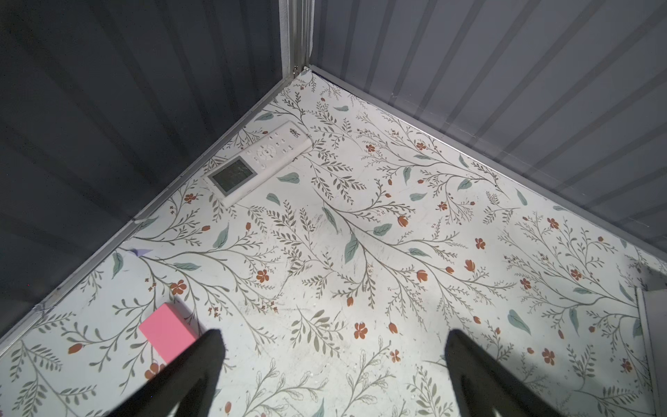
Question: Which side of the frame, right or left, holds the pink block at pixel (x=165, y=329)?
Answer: Left.

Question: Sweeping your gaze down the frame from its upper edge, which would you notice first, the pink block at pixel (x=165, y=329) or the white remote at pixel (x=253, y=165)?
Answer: The white remote.

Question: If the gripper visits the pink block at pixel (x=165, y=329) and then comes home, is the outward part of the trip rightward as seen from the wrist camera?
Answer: No.

